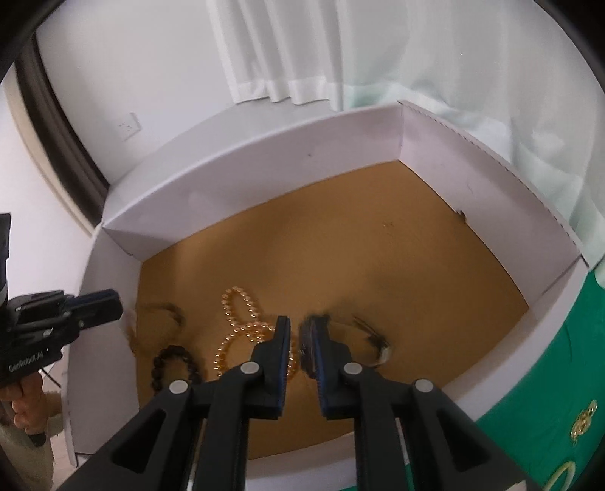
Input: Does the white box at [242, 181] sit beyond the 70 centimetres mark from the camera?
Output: No.
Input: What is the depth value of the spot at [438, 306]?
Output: 18.6 centimetres.
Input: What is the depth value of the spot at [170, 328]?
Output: 23.1 centimetres.
